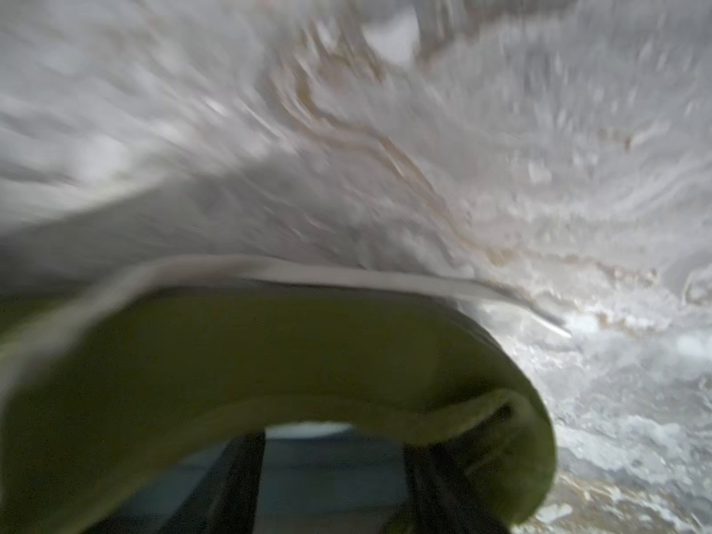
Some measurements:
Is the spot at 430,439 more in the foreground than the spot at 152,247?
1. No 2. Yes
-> 2. Yes
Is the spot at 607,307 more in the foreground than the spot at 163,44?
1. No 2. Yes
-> 1. No
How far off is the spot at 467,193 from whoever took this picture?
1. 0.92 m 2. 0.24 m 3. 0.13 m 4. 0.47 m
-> 3. 0.13 m
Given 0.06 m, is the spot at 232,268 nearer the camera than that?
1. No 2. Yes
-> 1. No
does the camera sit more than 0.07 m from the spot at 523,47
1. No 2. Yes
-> 2. Yes
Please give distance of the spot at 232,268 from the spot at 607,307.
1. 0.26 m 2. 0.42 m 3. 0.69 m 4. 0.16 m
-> 4. 0.16 m
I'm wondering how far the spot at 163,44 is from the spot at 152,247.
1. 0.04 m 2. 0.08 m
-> 2. 0.08 m
